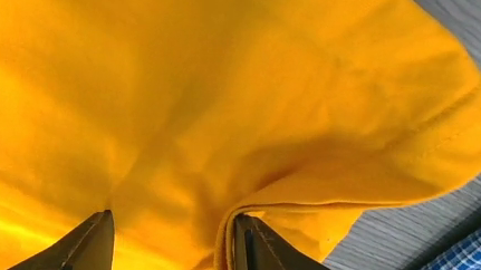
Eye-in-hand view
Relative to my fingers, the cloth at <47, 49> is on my left.
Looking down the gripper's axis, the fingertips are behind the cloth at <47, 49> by 2.5 centimetres.
